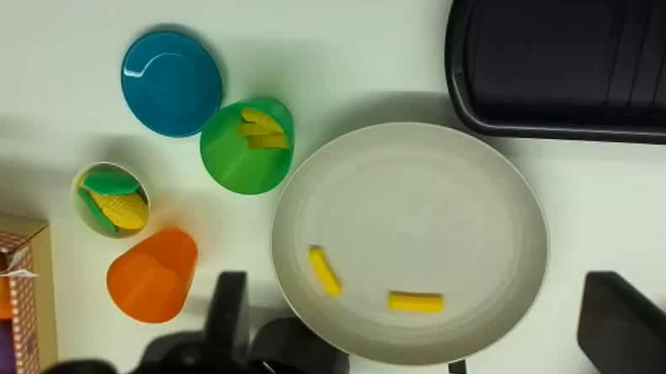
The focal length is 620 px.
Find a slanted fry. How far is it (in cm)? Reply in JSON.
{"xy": [325, 271], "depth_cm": 60.9}
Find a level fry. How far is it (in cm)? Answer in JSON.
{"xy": [415, 302], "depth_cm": 60.4}
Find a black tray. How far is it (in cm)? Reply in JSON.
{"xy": [634, 35], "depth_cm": 47.9}
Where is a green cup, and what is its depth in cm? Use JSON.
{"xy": [235, 165], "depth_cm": 54.7}
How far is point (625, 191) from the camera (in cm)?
53.6
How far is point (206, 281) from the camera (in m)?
0.657
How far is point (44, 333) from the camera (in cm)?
68.7
